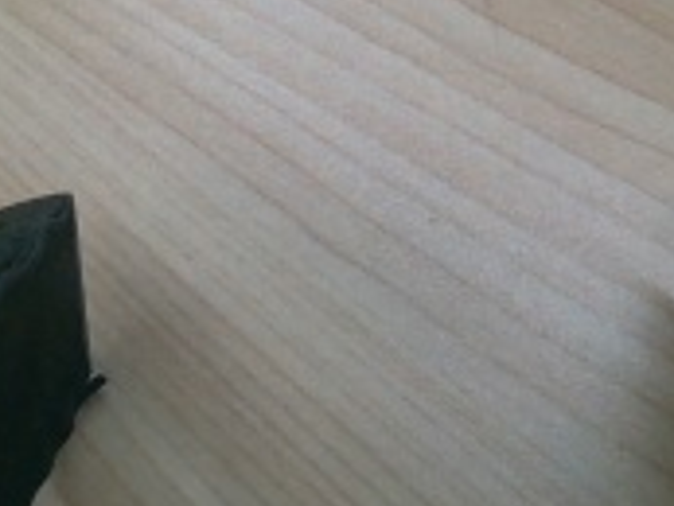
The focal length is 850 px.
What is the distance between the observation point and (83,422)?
10.3cm

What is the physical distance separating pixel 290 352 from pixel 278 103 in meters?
0.037

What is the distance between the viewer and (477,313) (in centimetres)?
10.8

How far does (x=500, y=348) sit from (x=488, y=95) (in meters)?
0.038

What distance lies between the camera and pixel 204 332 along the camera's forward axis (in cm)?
10.7

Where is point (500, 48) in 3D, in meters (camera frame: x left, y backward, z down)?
(-0.024, -0.124, -0.031)

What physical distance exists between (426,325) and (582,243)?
24 mm

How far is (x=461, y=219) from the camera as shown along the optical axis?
0.113m

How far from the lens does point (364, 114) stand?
4.71 inches

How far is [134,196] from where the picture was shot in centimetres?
11.5

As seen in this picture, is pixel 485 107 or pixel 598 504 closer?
pixel 598 504

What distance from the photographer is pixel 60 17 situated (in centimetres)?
12.7

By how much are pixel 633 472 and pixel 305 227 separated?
49mm

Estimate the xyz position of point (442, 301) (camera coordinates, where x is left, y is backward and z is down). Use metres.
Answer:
(-0.013, -0.108, 0.006)

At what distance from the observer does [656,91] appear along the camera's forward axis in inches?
4.77

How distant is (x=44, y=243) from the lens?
78 mm

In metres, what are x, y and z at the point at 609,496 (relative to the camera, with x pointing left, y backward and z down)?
(-0.031, -0.099, 0.027)

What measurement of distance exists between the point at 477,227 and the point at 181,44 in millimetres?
52

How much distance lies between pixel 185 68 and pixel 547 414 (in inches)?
2.73

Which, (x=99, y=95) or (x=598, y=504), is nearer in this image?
(x=598, y=504)
